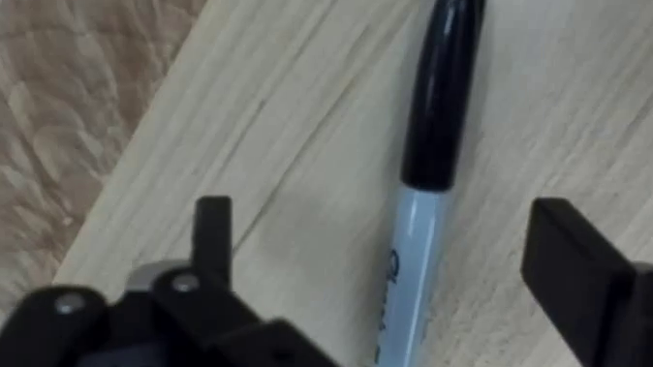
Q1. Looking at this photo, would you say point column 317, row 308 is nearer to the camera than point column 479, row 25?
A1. no

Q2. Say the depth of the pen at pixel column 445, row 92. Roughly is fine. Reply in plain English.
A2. It's roughly 0.17 m from the lens.

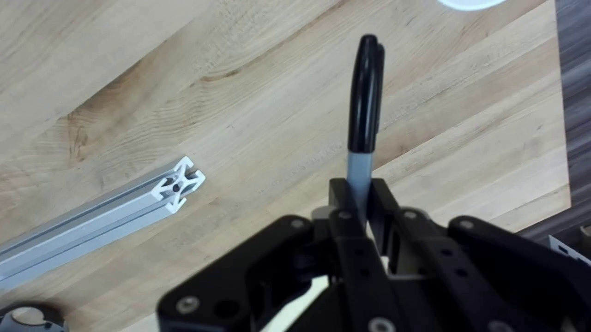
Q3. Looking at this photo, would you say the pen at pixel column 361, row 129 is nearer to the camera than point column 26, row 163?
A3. yes

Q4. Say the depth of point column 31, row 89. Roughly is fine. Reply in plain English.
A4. It's roughly 0.30 m from the lens.

